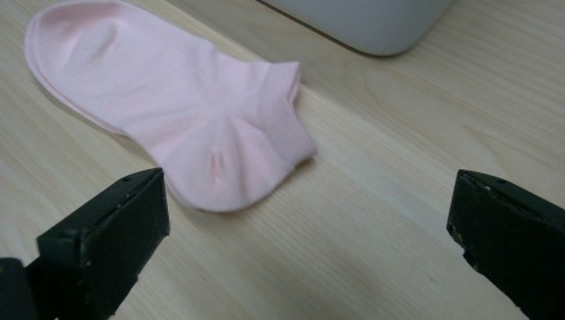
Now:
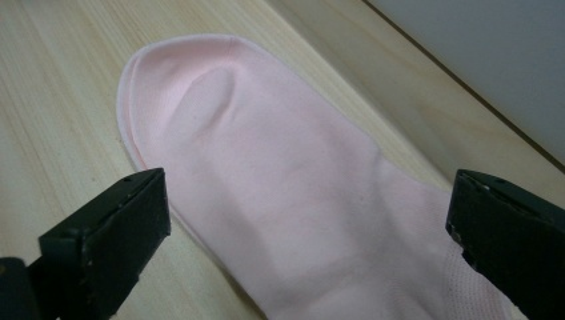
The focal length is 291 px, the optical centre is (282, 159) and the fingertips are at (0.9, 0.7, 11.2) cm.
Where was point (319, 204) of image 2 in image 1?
[179, 84]
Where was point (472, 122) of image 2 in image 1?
[284, 28]
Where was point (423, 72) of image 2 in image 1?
[249, 6]
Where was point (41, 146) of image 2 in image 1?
out of view
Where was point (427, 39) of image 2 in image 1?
out of view
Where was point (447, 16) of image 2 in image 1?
out of view
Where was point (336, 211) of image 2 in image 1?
[190, 85]
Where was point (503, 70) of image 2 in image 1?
out of view
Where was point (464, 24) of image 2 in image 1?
out of view
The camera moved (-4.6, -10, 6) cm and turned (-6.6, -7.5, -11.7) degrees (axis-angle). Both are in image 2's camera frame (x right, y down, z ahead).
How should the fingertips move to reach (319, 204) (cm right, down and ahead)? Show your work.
Same point in image 1: (179, 84)
Lens distortion: small
Corrected for the turn = (179, 84) rotated by (6.6, 7.5, 11.7) degrees = (237, 34)
Shift in y = 34 - 204 = -170 px
Pixels from centre = 34 - 159 = -125 px
Depth = (focal length * move down - pixels from centre * move ahead) / shift = (291 * (-10) - (-125) * 6) / (-170) = (-2910 - (-750)) / (-170) = -2160 / (-170) = 12.7 cm
Right of the camera = (x - centre x) * depth / focal length = (319 - 282) * 12.7 / 291 = 1.6 cm
Down from the camera = (y - centre y) * depth / focal length = (204 - 159) * 12.7 / 291 = 2.0 cm
From the fingertips = (right, down, depth) - fingertips = (1.6, 2.0, 12.7) - (0.9, 0.7, 11.2) = (0.7, 1.3, 1.5) cm
Between the fingers? maybe
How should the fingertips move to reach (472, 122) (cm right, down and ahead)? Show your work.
Same point in image 1: (284, 28)
Lens distortion: small
Corrected for the turn = (284, 28) rotated by (6.6, 7.5, 11.7) degrees = (356, -10)
Shift in y = -10 - 122 = -132 px
Pixels from centre = -10 - 159 = -169 px
Depth = (focal length * move down - pixels from centre * move ahead) / shift = (291 * (-10) - (-169) * 6) / (-132) = (-2910 - (-1014)) / (-132) = -1896 / (-132) = 14.4 cm
Right of the camera = (x - centre x) * depth / focal length = (472 - 282) * 14.4 / 291 = 9.4 cm
Down from the camera = (y - centre y) * depth / focal length = (122 - 159) * 14.4 / 291 = -1.8 cm
From the fingertips = (right, down, depth) - fingertips = (9.4, -1.8, 14.4) - (0.9, 0.7, 11.2) = (8.5, -2.5, 3.2) cm
Between the fingers? no
